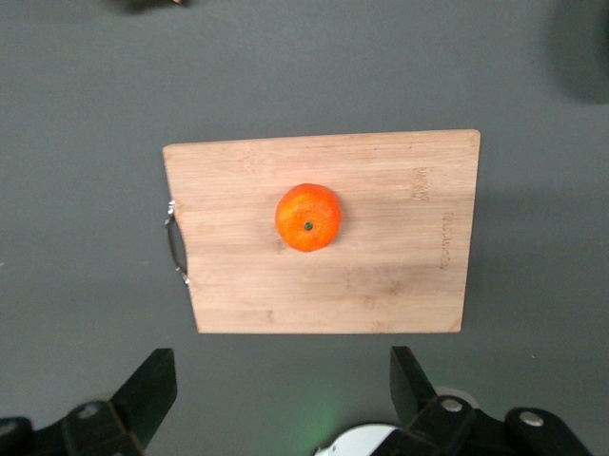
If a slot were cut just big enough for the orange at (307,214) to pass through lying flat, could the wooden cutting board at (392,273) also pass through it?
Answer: no
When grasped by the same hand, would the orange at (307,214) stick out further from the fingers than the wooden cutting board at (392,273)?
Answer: no
